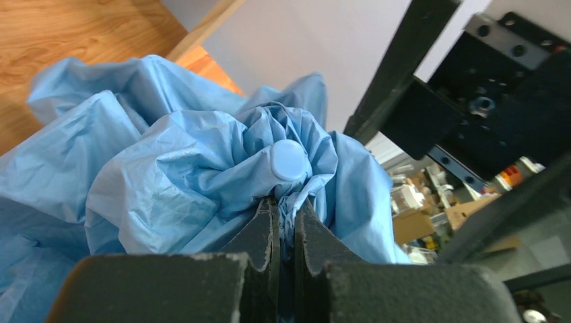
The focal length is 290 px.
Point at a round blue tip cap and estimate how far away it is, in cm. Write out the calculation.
Location: (288, 153)
Edges: (271, 160), (306, 160)
Span in the image = 306 - 271 = 35 px
Real span ~ 1.5 cm
Distance = focal length * real span / span in the image = 290 * 1.5 / 35 = 12.4 cm
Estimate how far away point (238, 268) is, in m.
0.033
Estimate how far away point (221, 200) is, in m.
0.130
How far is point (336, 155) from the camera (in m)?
0.145
